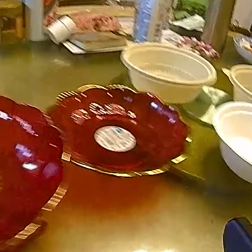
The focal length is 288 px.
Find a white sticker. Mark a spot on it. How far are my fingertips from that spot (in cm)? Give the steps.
Where the fingertips would meet: at (101, 210), depth ≈ 13.1 cm
White sticker: at (121, 133), depth ≈ 34.4 cm
Forward = object depth - fingertip depth = 34.4 - 13.1 = 21.3 cm
Right of the fingertips ≈ 2.3 cm
Down from the fingertips ≈ -3.7 cm
Straight-line distance = √(forward² + right² + down²) = √(21.3² + 2.3² + (-3.7)²) = 21.7 cm
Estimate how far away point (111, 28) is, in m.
0.627
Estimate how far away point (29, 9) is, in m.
0.529
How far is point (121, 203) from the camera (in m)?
0.305
